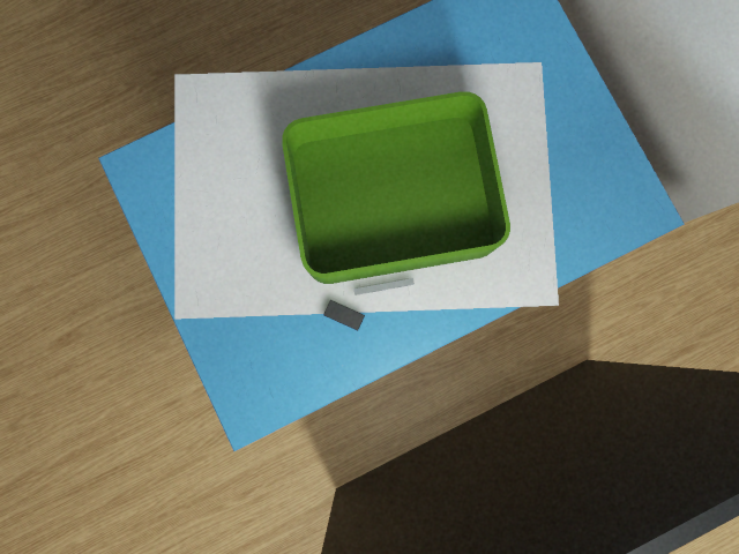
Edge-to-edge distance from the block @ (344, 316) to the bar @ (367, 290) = 2cm
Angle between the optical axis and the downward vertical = 6 deg
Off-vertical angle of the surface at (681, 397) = 0 deg
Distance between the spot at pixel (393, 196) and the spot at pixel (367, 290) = 15cm
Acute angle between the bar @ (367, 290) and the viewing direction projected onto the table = 79 deg
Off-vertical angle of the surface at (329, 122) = 1 deg
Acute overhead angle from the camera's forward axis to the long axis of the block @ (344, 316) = 66 deg
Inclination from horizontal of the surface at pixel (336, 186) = 0 deg
